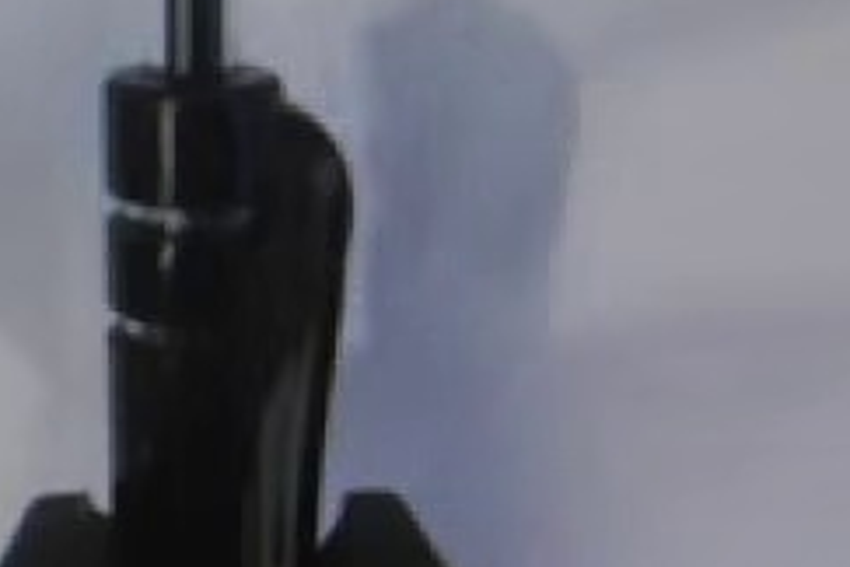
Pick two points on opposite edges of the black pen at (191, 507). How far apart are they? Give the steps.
Real size ≈ 1.4 cm
Opposite edges: (110, 509), (319, 505)
Size in pixels = √((319 - 110)² + (509 - 505)²) = 209 px
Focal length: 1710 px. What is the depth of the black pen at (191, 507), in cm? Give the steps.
Depth = focal length · real size / size in pixels = 1710 · 1.4 / 209 = 11.5 cm
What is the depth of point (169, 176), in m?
0.103
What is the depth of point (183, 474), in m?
0.106
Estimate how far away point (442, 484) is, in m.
0.152
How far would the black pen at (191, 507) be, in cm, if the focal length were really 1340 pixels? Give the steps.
Depth = focal length · real size / size in pixels = 1340 · 1.4 / 209 = 9.0 cm
